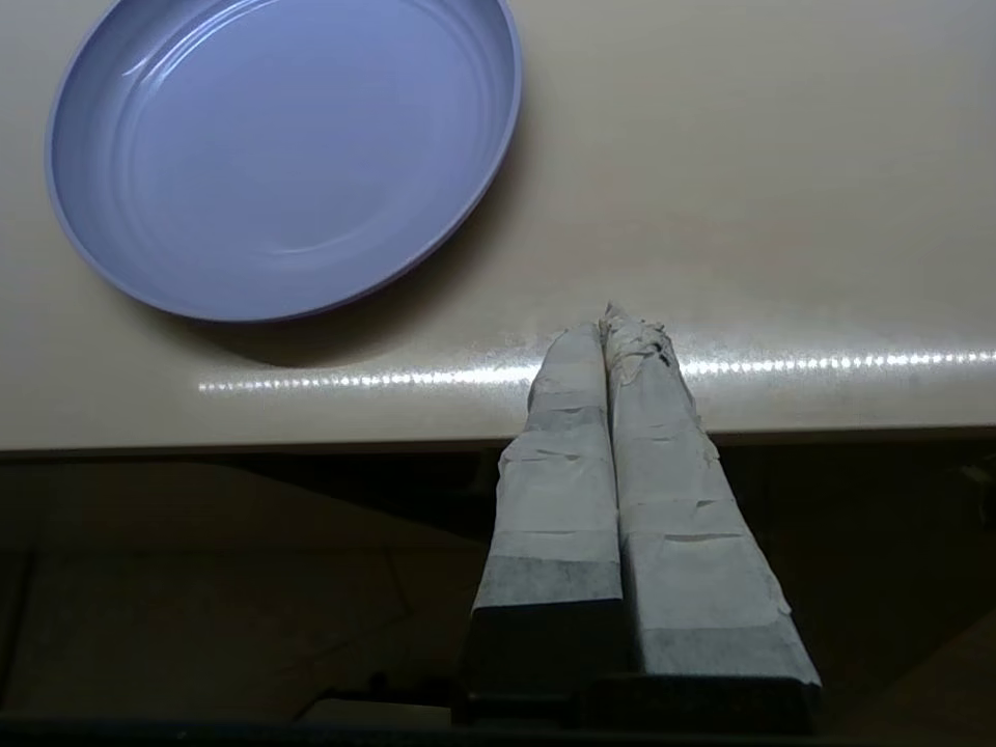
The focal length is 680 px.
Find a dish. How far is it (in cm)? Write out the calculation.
Position in the image: (281, 157)
Endpoints: (45, 161), (502, 161)
Size in pixels = 502 - 45 = 457 px
Physical size ~ 18.4 cm
Distance = focal length * physical size / size in pixels = 680 * 18.4 / 457 = 27.4 cm
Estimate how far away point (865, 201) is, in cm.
25.9
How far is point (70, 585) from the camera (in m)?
1.194
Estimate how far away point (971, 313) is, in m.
0.243
